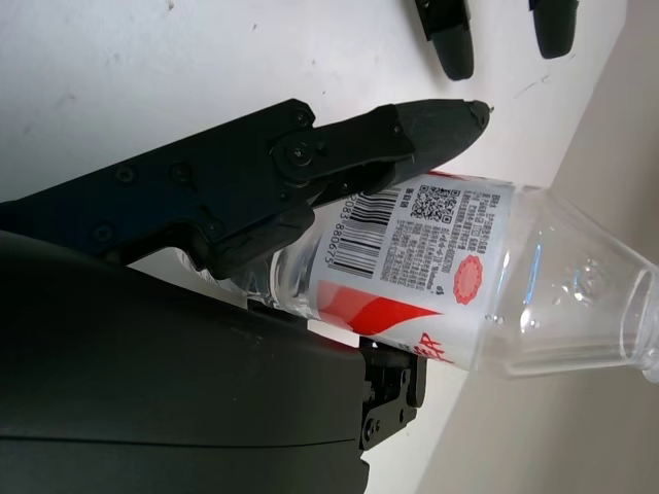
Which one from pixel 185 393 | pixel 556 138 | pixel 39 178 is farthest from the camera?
pixel 556 138

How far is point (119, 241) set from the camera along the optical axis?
6.5 cm

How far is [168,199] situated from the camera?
69mm

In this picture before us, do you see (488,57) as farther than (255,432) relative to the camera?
Yes

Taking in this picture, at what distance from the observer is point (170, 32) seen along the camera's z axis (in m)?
0.144

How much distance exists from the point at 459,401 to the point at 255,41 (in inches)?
20.61

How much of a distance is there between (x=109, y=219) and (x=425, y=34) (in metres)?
0.253

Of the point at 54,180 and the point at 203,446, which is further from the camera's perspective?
the point at 54,180

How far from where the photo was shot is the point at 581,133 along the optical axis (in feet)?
2.205

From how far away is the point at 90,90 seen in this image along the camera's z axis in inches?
5.11

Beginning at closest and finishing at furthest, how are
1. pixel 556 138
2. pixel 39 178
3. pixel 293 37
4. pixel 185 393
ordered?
pixel 185 393
pixel 39 178
pixel 293 37
pixel 556 138

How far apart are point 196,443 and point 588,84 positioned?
78.0 cm

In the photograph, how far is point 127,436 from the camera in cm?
5.2

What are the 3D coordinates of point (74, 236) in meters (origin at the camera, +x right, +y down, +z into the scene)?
(-0.041, -0.002, 0.063)

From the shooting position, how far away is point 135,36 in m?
0.136

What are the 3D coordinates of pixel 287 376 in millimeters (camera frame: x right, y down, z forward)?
(-9, 24, 76)

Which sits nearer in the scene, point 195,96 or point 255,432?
point 255,432

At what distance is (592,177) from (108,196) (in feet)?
2.525

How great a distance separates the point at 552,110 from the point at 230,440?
59.8cm

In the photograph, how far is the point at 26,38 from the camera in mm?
115

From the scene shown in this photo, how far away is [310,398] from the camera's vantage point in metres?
0.081

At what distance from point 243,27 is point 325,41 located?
5.1 cm

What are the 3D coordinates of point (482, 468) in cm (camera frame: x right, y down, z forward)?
(19.5, 29.8, 54.2)
